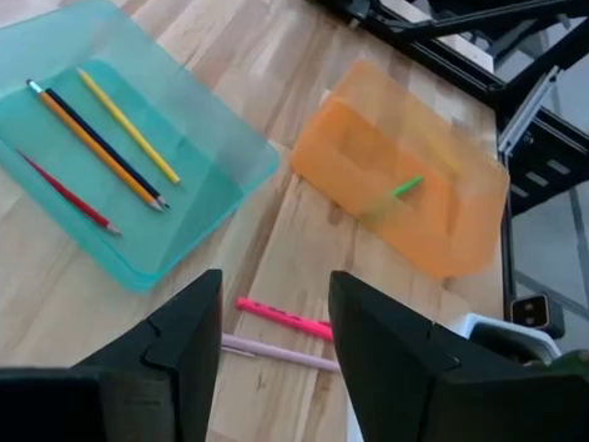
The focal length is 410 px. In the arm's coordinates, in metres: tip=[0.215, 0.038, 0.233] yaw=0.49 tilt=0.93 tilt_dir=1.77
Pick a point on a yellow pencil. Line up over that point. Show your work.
Yellow pencil: pixel (91, 85)
Where the gripper would land: (147, 398)
Error right in the image ≈ -0.097 m
Error up in the image ≈ 0.303 m
Image right, in the arm's axes = (cos(yaw), sin(yaw)) = (cos(0.49), sin(0.49)) = (0.882, 0.471)
Image up, in the arm's axes = (-sin(yaw), cos(yaw)) = (-0.471, 0.882)
Move = error right * image right + error up * image up = -0.097 * (0.882, 0.471) + 0.303 * (-0.471, 0.882) = (-0.228, 0.222) m
Goal = tip + move = (0.215, 0.038) + (-0.228, 0.222) = (-0.013, 0.260) m
Length of the move = sqrt((-0.228)^2 + 0.222^2) = 0.318 m
Lined up before moving (within 0.02 m)? 0.318 >= 0.02, so no
